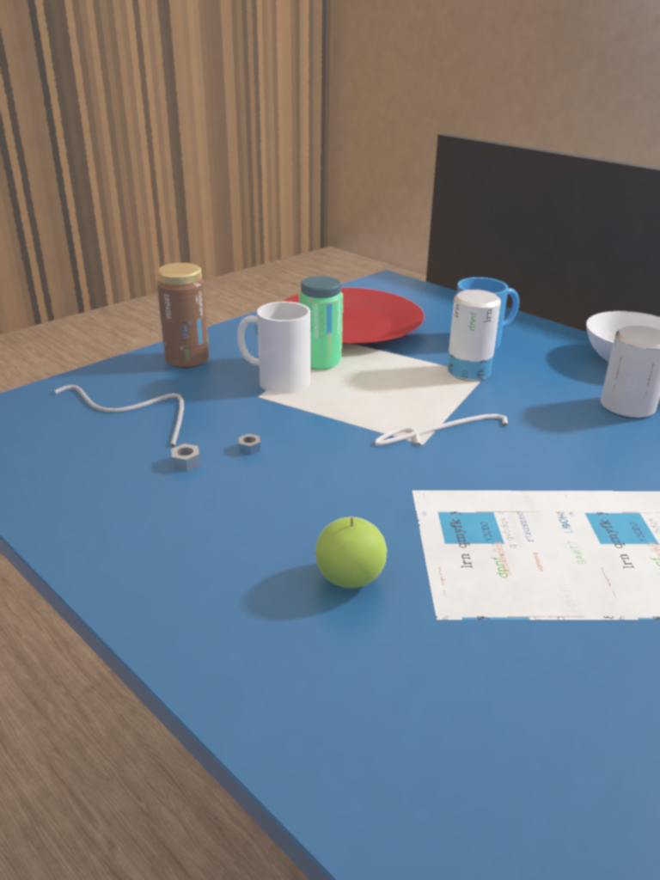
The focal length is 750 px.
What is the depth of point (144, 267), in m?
3.843
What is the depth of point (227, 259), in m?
4.191
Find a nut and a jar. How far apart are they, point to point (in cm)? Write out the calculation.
Nut: pixel (186, 457), depth ≈ 90.3 cm
Jar: pixel (183, 314), depth ≈ 110.4 cm
Difference in the image plane ≈ 20.8 cm
Depth difference = 110.4 − 90.3 = 20.1 cm
Total distance = √(difference in the image plane² + depth difference²) = √(20.8² + 20.1²) = 28.9 cm
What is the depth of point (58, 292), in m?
3.564
